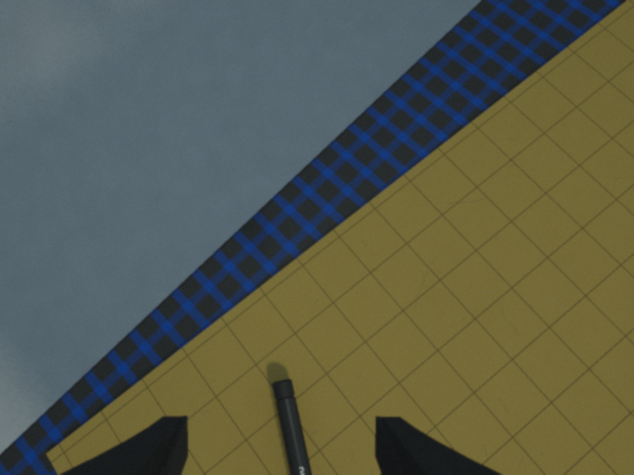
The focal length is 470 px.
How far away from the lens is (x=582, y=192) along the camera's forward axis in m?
0.26

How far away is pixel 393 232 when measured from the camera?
0.26 metres

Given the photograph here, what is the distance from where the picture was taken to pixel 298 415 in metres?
0.22

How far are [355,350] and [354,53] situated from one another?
125.6cm

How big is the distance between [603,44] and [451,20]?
4.023ft

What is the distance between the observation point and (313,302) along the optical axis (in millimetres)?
245

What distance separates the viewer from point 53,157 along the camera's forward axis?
1253 millimetres

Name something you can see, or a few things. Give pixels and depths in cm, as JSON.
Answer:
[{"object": "pen", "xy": [291, 427], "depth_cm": 21.9}]

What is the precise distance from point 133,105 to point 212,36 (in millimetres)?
312

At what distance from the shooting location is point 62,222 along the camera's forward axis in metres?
1.20

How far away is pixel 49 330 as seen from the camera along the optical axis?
112.7 cm

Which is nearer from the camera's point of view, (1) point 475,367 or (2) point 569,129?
(1) point 475,367

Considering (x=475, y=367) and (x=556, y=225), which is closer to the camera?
(x=475, y=367)

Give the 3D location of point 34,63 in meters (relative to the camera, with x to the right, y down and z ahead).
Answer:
(-0.841, -0.517, 1.333)

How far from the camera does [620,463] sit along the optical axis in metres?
0.23

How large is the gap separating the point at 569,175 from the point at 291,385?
185 mm

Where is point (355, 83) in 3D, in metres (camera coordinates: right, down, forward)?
(0.104, -0.428, 1.325)

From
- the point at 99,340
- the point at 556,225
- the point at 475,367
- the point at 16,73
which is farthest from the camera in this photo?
the point at 16,73
